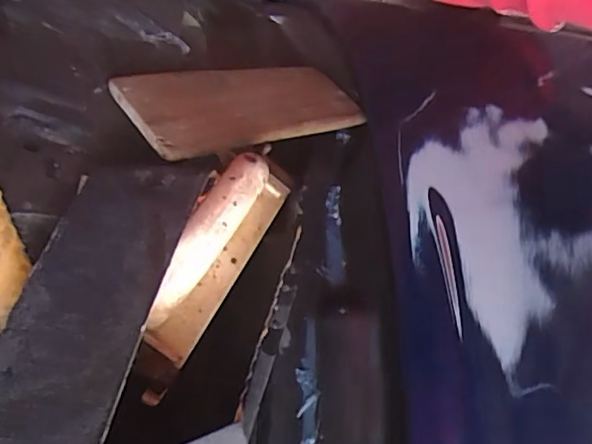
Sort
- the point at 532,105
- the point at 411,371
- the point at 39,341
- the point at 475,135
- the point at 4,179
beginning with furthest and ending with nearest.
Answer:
1. the point at 532,105
2. the point at 475,135
3. the point at 411,371
4. the point at 4,179
5. the point at 39,341

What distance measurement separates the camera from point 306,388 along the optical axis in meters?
0.415

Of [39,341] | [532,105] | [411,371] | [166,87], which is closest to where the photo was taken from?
[39,341]

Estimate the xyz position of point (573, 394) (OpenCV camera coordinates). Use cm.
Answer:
(20.0, 12.5, 38.2)

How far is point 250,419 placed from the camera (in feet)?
1.114

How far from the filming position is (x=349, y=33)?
584 mm

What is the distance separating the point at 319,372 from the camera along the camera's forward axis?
0.421 meters

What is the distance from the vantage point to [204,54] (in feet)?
1.671

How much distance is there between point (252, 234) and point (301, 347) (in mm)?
98

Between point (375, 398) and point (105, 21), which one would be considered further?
point (105, 21)

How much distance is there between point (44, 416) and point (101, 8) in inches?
12.96

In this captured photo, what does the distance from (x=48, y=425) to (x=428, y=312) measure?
26.4cm

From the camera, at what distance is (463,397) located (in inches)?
14.91

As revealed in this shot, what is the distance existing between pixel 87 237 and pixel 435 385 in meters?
0.257

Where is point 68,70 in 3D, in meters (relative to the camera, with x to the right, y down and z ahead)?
(-0.170, -0.114, 0.414)

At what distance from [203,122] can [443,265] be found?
0.218 metres

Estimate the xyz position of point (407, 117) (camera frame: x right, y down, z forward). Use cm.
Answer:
(10.4, -9.8, 50.2)

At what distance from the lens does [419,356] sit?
0.396m

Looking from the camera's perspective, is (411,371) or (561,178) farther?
(561,178)

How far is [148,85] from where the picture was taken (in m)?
0.431

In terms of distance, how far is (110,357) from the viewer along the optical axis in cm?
28.9

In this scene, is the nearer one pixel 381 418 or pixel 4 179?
pixel 4 179

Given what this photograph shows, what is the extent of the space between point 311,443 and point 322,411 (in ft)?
0.078
